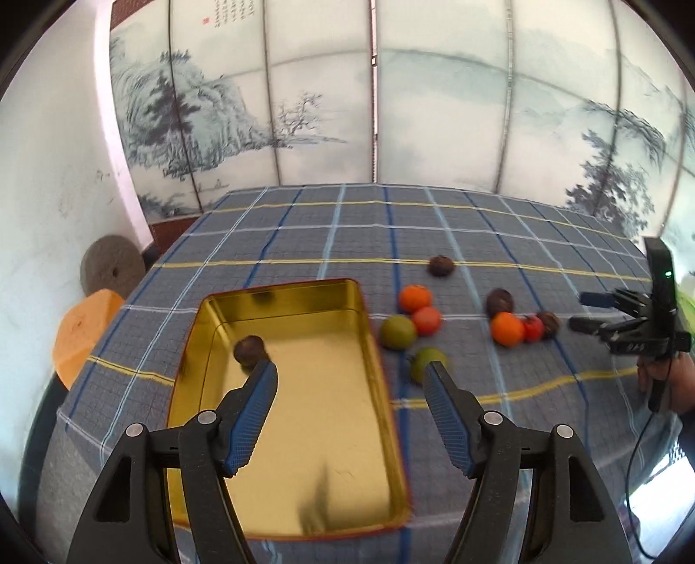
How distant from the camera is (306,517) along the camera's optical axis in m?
0.150

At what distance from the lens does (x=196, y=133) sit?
0.973 metres

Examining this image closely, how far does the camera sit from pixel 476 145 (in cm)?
79.6

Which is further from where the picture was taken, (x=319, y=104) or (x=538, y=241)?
(x=319, y=104)

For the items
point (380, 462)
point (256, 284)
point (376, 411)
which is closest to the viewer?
point (380, 462)

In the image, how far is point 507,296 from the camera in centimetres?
28.6

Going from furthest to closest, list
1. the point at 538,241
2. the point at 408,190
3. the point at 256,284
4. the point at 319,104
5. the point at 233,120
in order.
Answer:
the point at 233,120, the point at 319,104, the point at 408,190, the point at 538,241, the point at 256,284

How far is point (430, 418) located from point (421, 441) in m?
0.024

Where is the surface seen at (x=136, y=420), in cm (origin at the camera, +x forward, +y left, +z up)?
(19.5, 23.0, -13.7)

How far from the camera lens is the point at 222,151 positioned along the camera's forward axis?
1.051 metres

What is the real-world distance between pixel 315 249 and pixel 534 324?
0.327 meters

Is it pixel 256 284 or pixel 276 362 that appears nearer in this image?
pixel 276 362

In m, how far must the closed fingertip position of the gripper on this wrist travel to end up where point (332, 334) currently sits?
0.158

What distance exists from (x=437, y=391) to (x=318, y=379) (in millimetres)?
171

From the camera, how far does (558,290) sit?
32.8 cm

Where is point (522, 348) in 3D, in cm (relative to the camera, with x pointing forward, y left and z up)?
(25.9, -20.2, -6.3)

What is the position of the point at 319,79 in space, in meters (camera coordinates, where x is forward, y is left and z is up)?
(0.758, 0.110, 0.806)

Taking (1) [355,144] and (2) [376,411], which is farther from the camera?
(1) [355,144]

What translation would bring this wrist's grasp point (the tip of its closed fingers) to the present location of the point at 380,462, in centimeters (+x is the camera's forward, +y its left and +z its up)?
(5.4, -2.6, -10.2)

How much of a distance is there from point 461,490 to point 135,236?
195.8 cm

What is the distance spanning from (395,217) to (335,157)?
2.057 ft

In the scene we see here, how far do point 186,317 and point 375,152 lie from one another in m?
0.842

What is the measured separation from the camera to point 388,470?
0.586 ft

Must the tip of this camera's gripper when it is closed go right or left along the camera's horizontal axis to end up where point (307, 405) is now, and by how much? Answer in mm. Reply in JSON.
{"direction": "left", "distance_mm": 37}

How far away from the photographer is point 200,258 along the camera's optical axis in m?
0.413

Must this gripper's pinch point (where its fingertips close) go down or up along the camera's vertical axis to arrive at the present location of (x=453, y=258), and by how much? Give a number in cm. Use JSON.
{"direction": "up", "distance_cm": 9.0}

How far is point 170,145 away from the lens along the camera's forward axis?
1001mm
